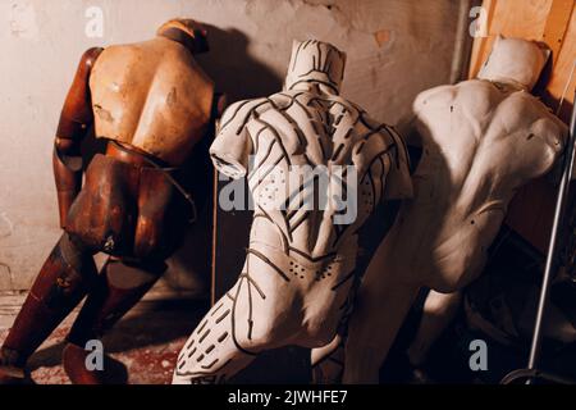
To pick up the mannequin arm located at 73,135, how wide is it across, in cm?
8.4 cm.

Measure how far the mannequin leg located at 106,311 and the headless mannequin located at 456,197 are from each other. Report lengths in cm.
107.7 cm.

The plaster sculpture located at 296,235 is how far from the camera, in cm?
150.6 cm.

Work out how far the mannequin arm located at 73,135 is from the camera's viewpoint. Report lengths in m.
1.934 m.

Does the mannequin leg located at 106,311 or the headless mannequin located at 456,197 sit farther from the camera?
The mannequin leg.

